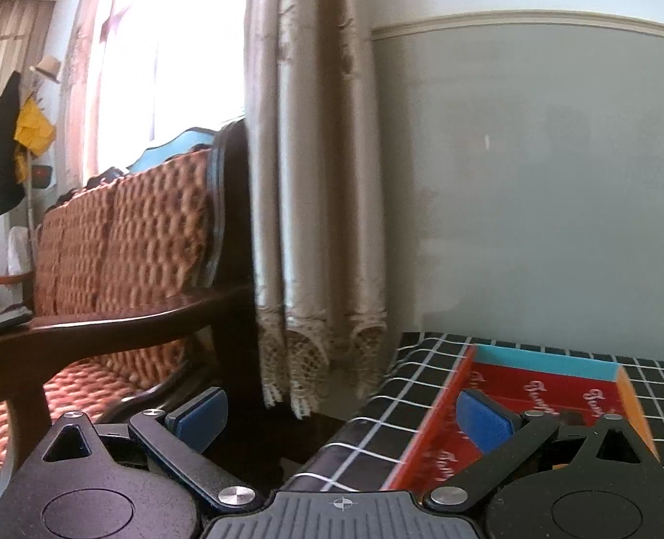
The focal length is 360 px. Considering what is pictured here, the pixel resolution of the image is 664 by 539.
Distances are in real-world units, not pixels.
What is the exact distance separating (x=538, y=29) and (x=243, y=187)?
0.59m

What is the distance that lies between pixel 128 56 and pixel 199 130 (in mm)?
958

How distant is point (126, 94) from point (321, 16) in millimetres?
1129

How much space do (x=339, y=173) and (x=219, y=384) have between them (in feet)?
1.37

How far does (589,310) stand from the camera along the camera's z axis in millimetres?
444

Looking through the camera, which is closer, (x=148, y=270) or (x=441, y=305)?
(x=441, y=305)

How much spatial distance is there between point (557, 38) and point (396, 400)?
59.0 centimetres

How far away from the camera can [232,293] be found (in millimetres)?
591

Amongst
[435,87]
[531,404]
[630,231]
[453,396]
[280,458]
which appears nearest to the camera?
[453,396]

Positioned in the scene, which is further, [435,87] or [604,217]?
[435,87]

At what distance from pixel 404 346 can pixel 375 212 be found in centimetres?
21.2

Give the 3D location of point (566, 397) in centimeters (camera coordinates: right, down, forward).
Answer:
(24.1, 12.6, 29.7)

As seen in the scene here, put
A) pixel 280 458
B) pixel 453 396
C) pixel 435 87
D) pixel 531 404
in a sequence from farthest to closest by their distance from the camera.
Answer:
1. pixel 280 458
2. pixel 435 87
3. pixel 531 404
4. pixel 453 396

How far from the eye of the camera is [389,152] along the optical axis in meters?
0.59

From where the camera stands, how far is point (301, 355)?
53.1 centimetres

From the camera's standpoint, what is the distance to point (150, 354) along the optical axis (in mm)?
669

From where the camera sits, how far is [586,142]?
41.9cm

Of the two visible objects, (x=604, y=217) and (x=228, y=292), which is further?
(x=228, y=292)

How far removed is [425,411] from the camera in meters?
0.33

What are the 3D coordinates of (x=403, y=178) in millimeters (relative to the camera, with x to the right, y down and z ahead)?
(118, -153, 583)

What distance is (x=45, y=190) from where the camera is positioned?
1.60 metres

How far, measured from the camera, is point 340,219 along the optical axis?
58.1 cm

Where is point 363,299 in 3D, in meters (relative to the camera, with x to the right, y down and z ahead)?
(0.050, 0.047, 0.573)
